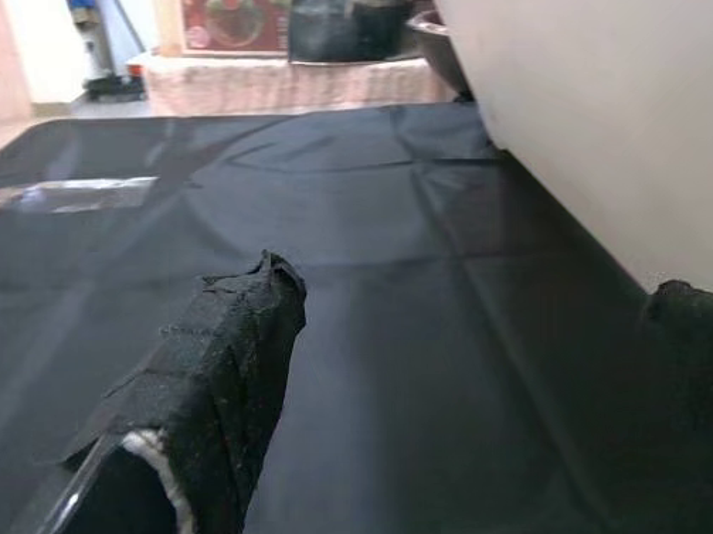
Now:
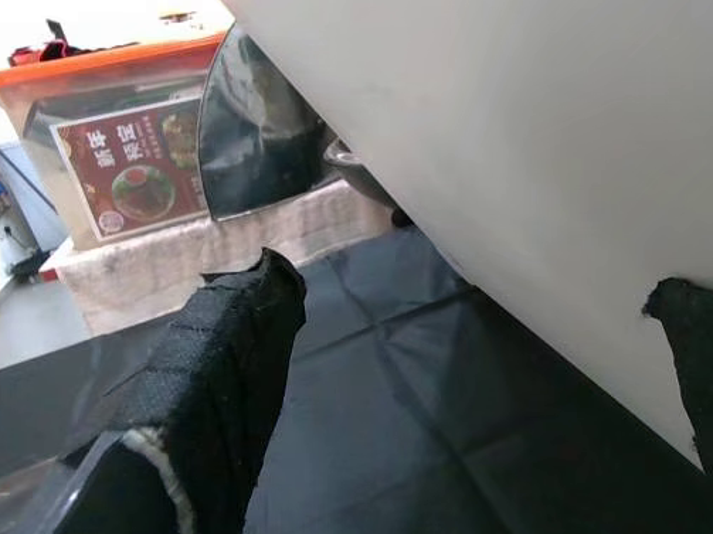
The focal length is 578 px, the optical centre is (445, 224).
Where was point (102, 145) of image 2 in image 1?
out of view
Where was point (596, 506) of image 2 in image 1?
[562, 310]
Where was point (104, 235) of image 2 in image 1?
[188, 48]
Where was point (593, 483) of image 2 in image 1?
[565, 297]
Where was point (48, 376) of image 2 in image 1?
[128, 132]
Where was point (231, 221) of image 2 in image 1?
[305, 67]
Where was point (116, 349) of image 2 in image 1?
[187, 129]
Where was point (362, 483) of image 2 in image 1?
[375, 253]
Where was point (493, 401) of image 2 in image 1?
[501, 232]
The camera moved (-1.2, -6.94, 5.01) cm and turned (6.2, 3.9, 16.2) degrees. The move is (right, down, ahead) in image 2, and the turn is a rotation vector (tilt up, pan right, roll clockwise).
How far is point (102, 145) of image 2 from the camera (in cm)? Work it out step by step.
Same point in image 1: out of view, so can't triangulate
Depth by eye ≈ 85.6 cm
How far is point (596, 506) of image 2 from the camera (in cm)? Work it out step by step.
Same point in image 1: (562, 310)
Lens distortion: small
With the camera's turn undone = (562, 310) rotated by (-6.2, -3.9, -16.2) degrees = (552, 342)
Disparity in y = 342 - 506 = -164 px
Pixels from centre = 342 - 224 = 118 px
Depth = (focal length * move down - pixels from centre * move ahead) / disparity = (578 * (-6.94) - 118 * 5.01) / (-164) = (-4011.32 - 591.18) / (-164) = -4602.5 / (-164) = 28.1 cm
